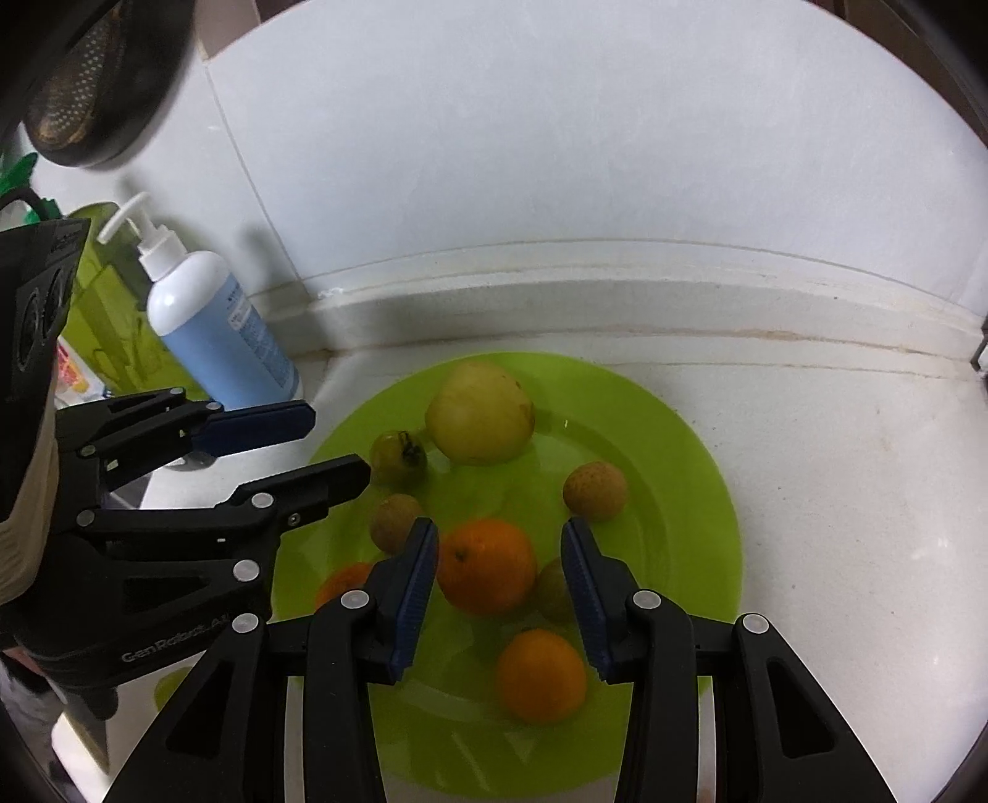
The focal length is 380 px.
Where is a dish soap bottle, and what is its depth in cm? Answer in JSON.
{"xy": [200, 311], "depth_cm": 15.0}
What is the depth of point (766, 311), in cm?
20.9
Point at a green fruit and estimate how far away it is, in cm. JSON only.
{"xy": [481, 416], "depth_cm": 16.4}
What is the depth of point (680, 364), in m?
0.221
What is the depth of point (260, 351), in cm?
19.8
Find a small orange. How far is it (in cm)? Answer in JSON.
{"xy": [540, 673], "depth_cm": 11.0}
